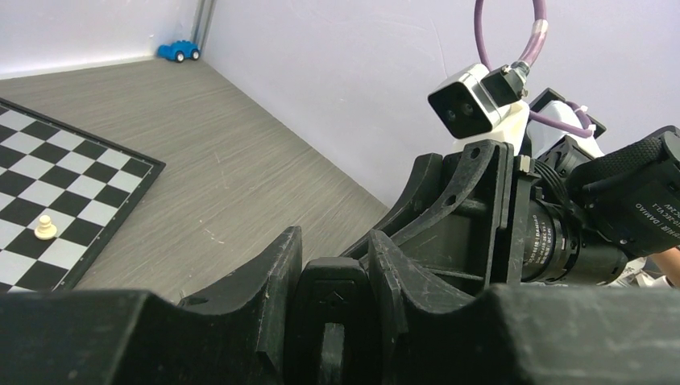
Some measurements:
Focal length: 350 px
Q: From where this photo was taken, how far away is the surface at column 159, row 208? Reply in plain English.
A: Measured from the camera, the surface at column 159, row 208 is 55.1cm away.
Q: how much further back is the surface at column 304, row 255 compared to the surface at column 27, row 271
Reply in plain English.
A: The surface at column 304, row 255 sits deeper in the scene than the surface at column 27, row 271, by 23.1cm.
Q: The surface at column 159, row 208 from the surface at column 282, row 275, distance? Reply in plain English.
A: The surface at column 159, row 208 and the surface at column 282, row 275 sit about 52.3cm from each other.
